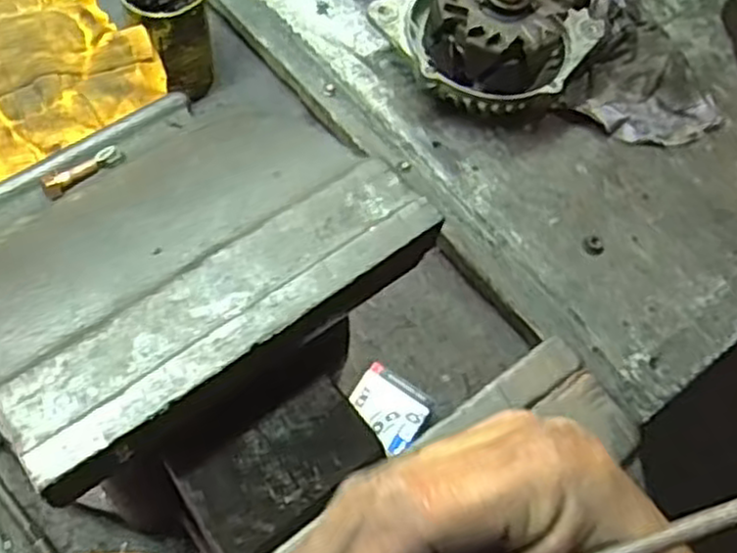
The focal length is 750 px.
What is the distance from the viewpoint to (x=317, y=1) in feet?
2.324

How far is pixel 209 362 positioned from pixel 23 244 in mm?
118

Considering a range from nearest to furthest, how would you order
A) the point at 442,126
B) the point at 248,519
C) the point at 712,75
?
the point at 248,519 → the point at 442,126 → the point at 712,75

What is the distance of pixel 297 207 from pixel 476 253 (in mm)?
320

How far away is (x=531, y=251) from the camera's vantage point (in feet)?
2.069

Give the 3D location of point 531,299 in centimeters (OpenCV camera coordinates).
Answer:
(12.2, 1.5, 61.6)

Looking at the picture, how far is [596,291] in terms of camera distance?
0.622m

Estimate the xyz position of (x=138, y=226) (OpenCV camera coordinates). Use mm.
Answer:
(-105, -22, 327)

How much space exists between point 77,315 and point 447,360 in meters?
0.357

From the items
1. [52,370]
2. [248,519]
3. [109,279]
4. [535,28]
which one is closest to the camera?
[52,370]

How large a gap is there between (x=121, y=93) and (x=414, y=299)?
291 millimetres

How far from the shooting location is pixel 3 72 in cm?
43.9

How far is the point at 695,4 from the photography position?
783 mm

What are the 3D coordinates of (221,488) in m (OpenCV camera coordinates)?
(-0.076, 0.107, 0.384)

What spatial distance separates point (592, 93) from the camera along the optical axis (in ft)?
2.327

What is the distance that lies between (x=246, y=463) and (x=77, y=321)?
13.5 centimetres

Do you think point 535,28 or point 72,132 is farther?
point 535,28

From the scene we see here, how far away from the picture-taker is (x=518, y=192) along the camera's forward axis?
65.2 cm

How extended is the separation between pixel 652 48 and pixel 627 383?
12.75 inches

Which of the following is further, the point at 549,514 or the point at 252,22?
the point at 252,22

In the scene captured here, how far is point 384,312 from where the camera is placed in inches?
24.29

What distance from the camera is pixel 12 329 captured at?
295 millimetres

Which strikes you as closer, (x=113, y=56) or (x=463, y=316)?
(x=113, y=56)
